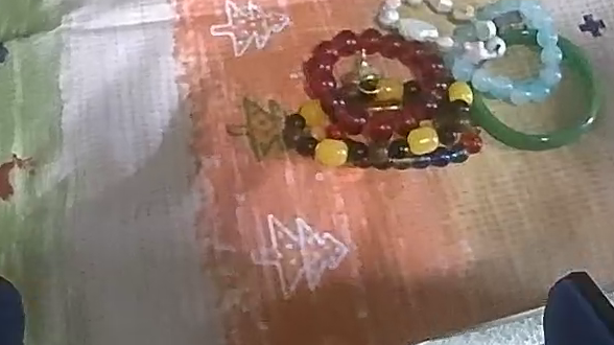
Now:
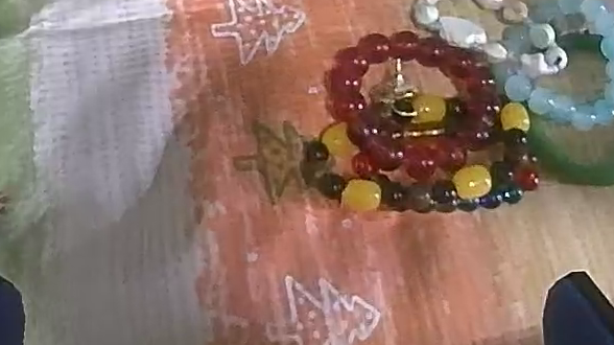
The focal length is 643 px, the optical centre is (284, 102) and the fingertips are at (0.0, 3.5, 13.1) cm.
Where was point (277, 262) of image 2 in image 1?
[261, 204]
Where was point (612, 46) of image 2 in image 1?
[546, 37]
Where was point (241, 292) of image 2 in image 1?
[231, 225]
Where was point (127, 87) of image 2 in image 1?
[141, 73]
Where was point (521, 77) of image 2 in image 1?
[465, 62]
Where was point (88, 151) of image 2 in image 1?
[107, 122]
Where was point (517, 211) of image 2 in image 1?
[463, 169]
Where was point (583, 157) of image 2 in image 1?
[520, 125]
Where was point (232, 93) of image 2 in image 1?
[227, 78]
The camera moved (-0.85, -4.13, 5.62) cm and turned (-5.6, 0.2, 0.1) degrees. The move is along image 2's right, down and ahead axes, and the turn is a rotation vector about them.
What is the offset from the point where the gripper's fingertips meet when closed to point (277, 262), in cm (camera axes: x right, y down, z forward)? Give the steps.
In image 1: (261, 204)
Lens distortion: small
With the camera's turn undone = (261, 204) rotated by (5.6, -0.2, -0.1) degrees = (259, 140)
Parallax in y = 140 - 262 = -122 px
Pixels from centre = 140 - 102 = 38 px
Depth = (focal length * move down - pixels from centre * move ahead) / parallax = (643 * (-4.13) - 38 * 5.62) / (-122) = (-2655.59 - 213.56) / (-122) = -2869.15 / (-122) = 23.5 cm
Right of the camera: about -0.3 cm
Down from the camera: about 6.0 cm
From the fingertips = (right, down, depth) - fingertips = (-0.3, 6.0, 23.5) - (0.0, 3.5, 13.1) = (-0.3, 2.5, 10.4) cm
Between the fingers? no
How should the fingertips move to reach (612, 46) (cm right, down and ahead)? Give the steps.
In image 1: (546, 37)
Lens distortion: large, but it has little effect on this depth
With the camera's turn undone = (546, 37) rotated by (5.6, -0.2, -0.1) degrees = (547, -28)
Parallax in y = -28 - 46 = -74 px
Pixels from centre = -28 - 102 = -130 px
Depth = (focal length * move down - pixels from centre * move ahead) / parallax = (643 * (-4.13) - (-130) * 5.62) / (-74) = (-2655.59 - (-730.6)) / (-74) = -1924.99 / (-74) = 26.0 cm
Right of the camera: about 14.6 cm
Down from the camera: about -2.5 cm
From the fingertips = (right, down, depth) - fingertips = (14.6, -2.5, 26.0) - (0.0, 3.5, 13.1) = (14.6, -6.0, 12.9) cm
Between the fingers? no
